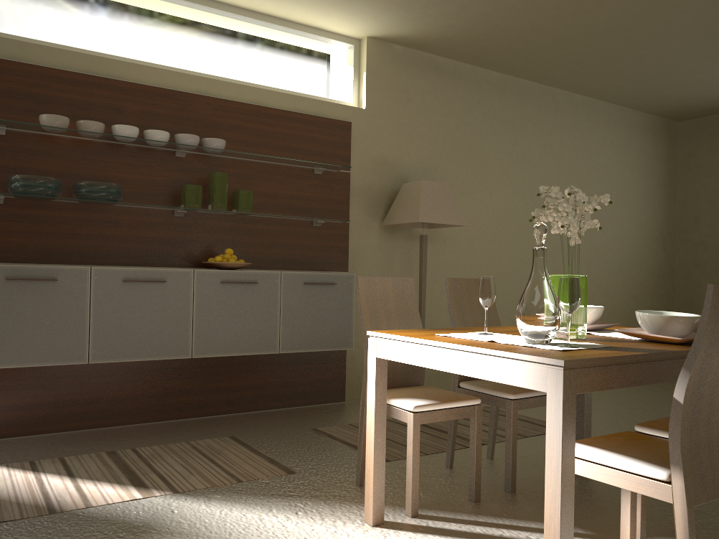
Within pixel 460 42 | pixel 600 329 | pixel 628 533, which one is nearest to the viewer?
pixel 628 533

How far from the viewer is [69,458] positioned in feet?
11.2

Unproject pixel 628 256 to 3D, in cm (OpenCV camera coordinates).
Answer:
(308, -15, 726)

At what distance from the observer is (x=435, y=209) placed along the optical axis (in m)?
4.99

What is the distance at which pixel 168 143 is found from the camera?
13.3 ft

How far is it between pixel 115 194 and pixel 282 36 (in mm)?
1958

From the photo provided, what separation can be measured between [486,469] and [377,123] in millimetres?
3040

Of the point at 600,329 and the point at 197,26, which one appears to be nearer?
the point at 600,329

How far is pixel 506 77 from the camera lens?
242 inches

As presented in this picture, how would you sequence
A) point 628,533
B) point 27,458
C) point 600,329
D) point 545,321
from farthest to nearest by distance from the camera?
point 27,458, point 600,329, point 628,533, point 545,321

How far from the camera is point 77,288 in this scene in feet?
12.1

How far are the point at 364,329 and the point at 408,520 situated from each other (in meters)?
0.88

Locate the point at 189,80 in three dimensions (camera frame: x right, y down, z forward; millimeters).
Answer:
(-1185, -1312, 4433)

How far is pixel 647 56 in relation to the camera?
557cm

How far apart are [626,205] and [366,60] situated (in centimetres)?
370

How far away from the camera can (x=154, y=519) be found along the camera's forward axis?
2.61m

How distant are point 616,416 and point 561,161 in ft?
9.47

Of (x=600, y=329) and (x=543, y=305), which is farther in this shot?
(x=600, y=329)

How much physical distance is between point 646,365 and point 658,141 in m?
6.39

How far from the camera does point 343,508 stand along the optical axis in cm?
278

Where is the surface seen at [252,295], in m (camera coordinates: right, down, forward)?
(-0.72, 0.17, 4.29)

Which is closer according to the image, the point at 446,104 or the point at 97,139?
the point at 97,139

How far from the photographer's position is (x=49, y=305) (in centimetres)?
361
